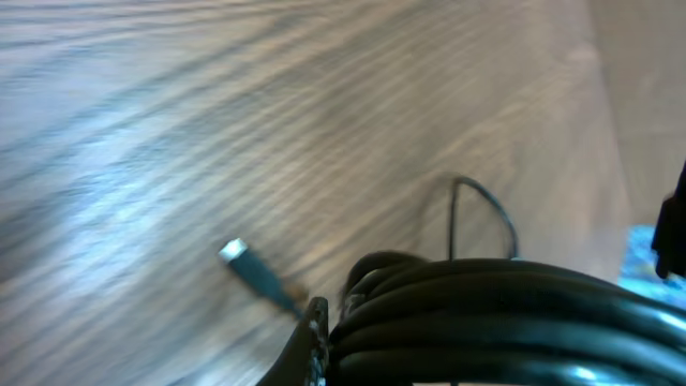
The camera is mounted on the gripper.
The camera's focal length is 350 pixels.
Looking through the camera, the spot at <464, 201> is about 29.6 centimeters away.
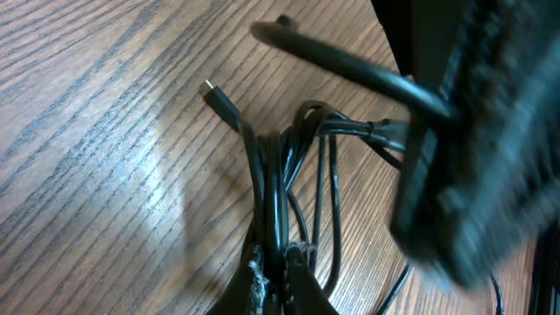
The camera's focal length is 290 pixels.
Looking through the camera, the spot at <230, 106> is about 19.2 centimeters away.
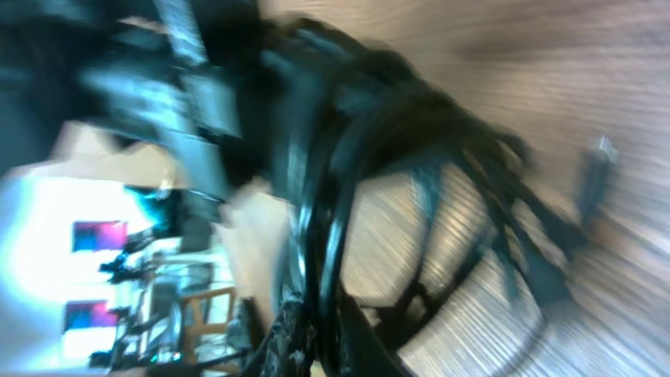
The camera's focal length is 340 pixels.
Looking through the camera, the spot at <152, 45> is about 15.5 centimeters away.
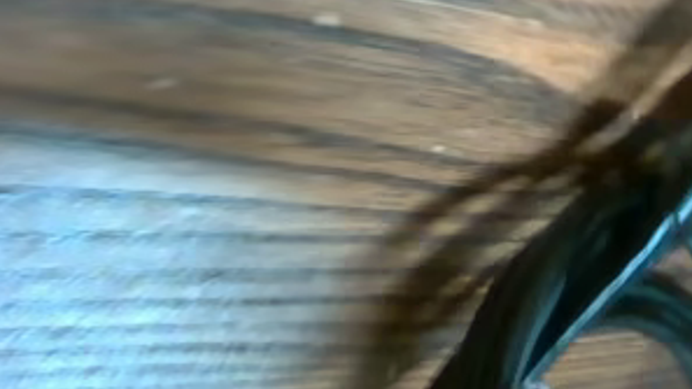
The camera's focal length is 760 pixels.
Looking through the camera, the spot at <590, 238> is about 11.3 centimeters away.
